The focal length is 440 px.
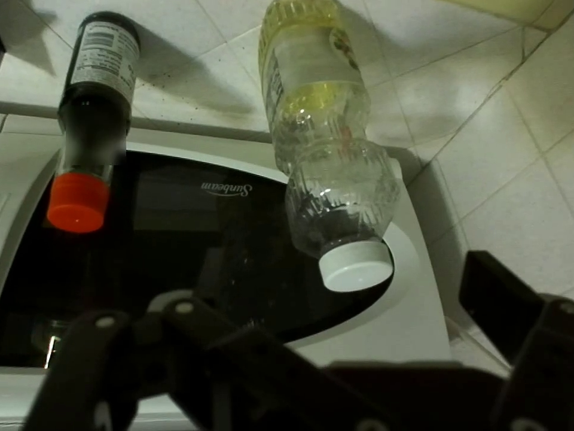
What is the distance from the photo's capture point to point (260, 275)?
366 mm

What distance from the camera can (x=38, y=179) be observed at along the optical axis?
0.326 meters

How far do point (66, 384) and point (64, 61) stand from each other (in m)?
0.347

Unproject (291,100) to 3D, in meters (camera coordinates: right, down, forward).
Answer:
(0.003, -0.074, 0.283)

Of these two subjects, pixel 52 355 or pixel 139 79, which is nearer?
pixel 52 355

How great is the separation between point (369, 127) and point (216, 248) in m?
0.213

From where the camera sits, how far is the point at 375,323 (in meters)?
0.361

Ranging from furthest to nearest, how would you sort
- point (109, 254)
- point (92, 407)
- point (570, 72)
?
point (570, 72), point (109, 254), point (92, 407)

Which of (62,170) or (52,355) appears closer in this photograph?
(62,170)

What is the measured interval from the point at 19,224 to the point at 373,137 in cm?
34.6

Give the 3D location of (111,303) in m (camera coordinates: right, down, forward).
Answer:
(-0.130, 0.065, 0.318)

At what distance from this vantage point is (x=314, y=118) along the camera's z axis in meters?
0.277

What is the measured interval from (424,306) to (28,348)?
0.308m

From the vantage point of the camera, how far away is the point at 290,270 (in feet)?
1.225

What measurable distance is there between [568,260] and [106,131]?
357 mm

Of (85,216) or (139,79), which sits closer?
(85,216)

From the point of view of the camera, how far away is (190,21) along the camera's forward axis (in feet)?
1.113

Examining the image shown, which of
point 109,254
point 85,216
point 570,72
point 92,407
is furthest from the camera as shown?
point 570,72

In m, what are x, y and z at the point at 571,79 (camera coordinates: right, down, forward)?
(0.225, -0.107, 0.364)

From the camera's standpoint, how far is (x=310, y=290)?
36.8cm

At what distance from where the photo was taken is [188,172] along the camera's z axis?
394 mm

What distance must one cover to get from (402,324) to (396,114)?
0.689 feet

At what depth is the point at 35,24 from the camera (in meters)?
0.325
